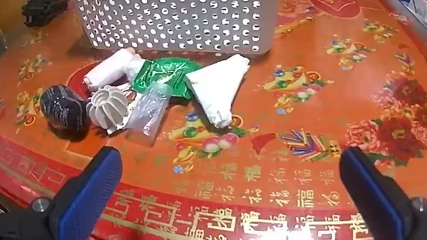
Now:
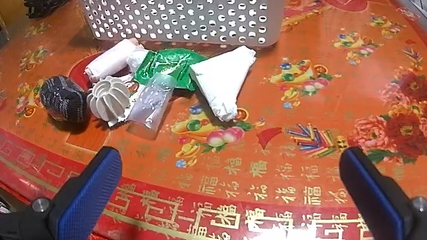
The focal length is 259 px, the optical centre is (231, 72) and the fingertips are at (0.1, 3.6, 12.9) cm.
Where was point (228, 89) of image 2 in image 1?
[222, 97]
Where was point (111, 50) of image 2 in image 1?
[109, 60]
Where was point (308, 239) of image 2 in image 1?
out of view
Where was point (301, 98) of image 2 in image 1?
[294, 104]
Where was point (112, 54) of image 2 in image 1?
[110, 63]
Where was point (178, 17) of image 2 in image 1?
[173, 26]
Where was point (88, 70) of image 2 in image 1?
[87, 79]
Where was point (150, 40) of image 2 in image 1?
[147, 50]
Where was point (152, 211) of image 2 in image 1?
[150, 215]
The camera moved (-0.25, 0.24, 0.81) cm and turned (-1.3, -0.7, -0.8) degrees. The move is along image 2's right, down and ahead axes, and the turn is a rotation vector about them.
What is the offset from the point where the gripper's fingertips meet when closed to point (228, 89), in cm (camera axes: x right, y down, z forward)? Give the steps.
Match in image 1: (222, 97)
Lens distortion: small
Without the rotation = (222, 97) rotated by (1.3, 0.7, 0.8) degrees = (225, 91)
Parallax in x = 225 - 228 = -3 px, too small to triangulate
Estimated depth: about 25.3 cm
Right of the camera = (x - centre x) * depth / focal length = (228 - 231) * 25.3 / 259 = -0.3 cm
Down from the camera = (y - centre y) * depth / focal length = (89 - 72) * 25.3 / 259 = 1.7 cm
Offset = (right, down, depth) - fingertips = (-0.3, 1.7, 25.3) - (0.1, 3.6, 12.9) = (-0.4, -1.9, 12.4) cm
Is that point where the fingertips would close? no
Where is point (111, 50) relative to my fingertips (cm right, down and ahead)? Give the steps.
Match in image 1: (109, 60)
Lens distortion: too large to triangulate
Estimated depth: about 29.1 cm
Right of the camera: about -14.7 cm
Down from the camera: about -2.7 cm
Offset = (right, down, depth) - fingertips = (-14.7, -2.7, 29.1) - (0.1, 3.6, 12.9) = (-14.8, -6.3, 16.2) cm
Is that point where the fingertips would close? no
